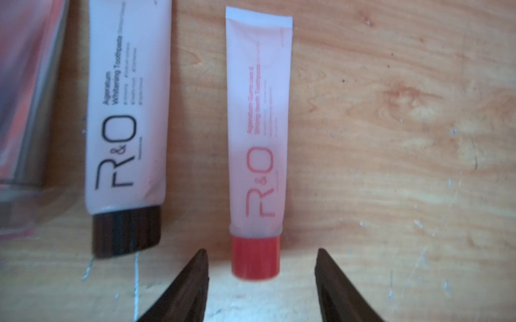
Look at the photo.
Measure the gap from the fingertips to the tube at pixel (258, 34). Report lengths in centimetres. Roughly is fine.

Approx. 14 cm.

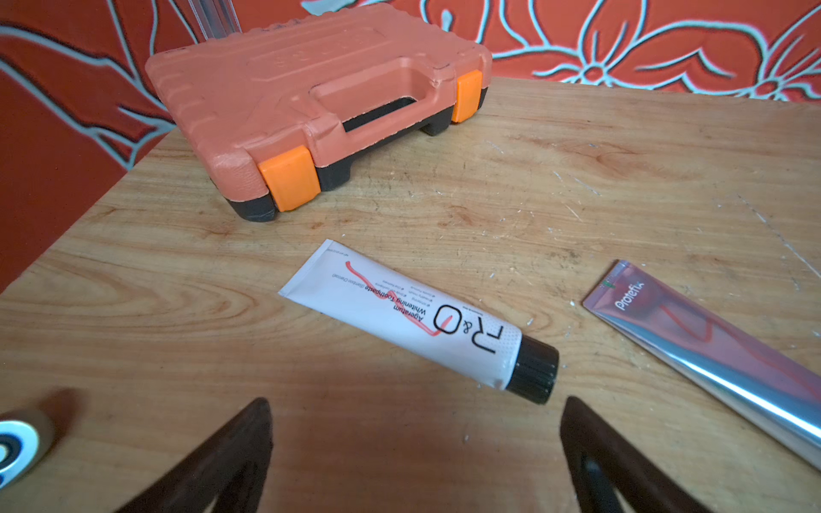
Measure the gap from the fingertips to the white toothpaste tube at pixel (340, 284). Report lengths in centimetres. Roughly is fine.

Approx. 10 cm.

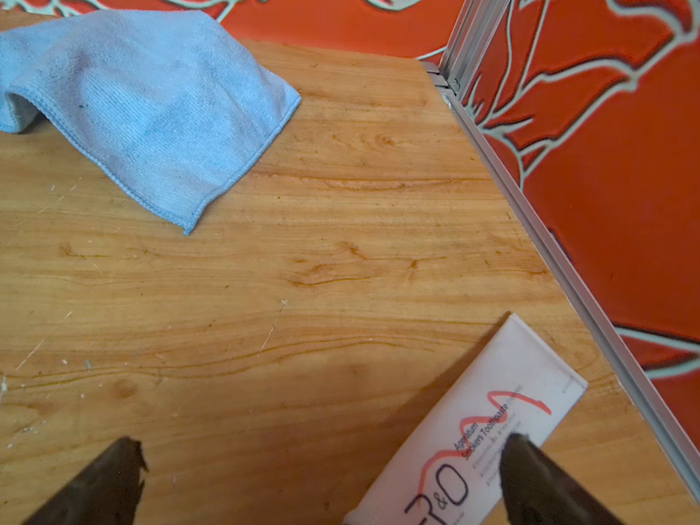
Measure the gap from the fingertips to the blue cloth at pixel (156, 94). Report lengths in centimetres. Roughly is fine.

Approx. 25 cm.

